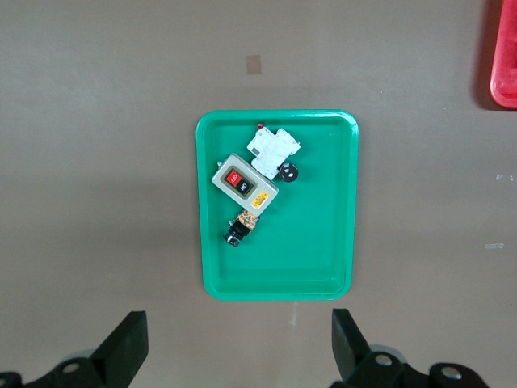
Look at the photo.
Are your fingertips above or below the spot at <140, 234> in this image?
below
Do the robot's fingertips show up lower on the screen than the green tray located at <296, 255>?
yes
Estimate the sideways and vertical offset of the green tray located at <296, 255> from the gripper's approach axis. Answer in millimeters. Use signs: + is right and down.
75, 80
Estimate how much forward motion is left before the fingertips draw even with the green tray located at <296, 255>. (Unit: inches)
16.0
